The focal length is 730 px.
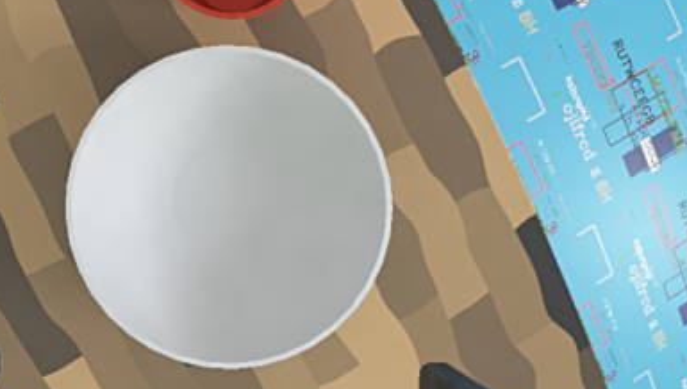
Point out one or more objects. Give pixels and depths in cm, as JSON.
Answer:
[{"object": "bowl", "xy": [229, 206], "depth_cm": 41.4}]

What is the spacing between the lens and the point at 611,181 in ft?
3.92

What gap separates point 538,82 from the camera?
3.795 ft

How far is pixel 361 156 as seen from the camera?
388 millimetres

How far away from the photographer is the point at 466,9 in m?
1.13

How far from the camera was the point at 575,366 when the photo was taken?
46.3cm

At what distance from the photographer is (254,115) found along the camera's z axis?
405 mm
